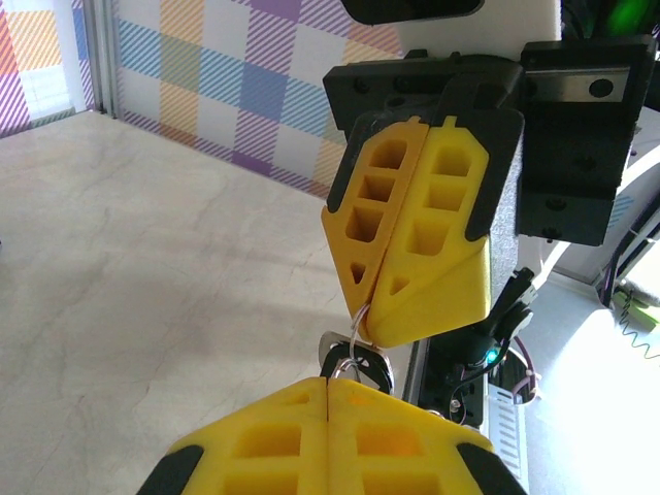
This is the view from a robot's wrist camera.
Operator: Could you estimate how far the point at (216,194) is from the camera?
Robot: Approx. 666 millimetres.
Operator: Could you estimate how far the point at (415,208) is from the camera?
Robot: Approx. 112 millimetres.
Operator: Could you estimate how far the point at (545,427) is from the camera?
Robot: Approx. 454 millimetres.
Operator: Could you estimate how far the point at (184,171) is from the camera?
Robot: Approx. 698 millimetres.
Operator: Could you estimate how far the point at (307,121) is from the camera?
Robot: Approx. 756 millimetres.
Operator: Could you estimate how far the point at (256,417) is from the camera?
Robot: Approx. 73 millimetres.
